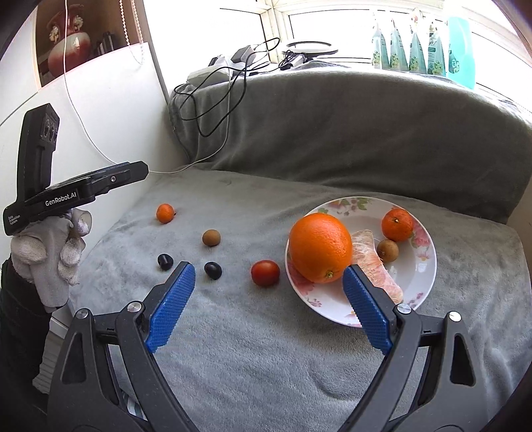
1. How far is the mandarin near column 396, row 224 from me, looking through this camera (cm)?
19.8 cm
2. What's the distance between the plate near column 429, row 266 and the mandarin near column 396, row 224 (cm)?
6.4 cm
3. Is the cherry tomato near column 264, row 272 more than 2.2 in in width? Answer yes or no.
No
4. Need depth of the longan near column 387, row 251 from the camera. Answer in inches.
7.7 in
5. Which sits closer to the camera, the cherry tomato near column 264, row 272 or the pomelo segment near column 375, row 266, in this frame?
The pomelo segment
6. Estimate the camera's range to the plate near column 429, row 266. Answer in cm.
16.3 cm
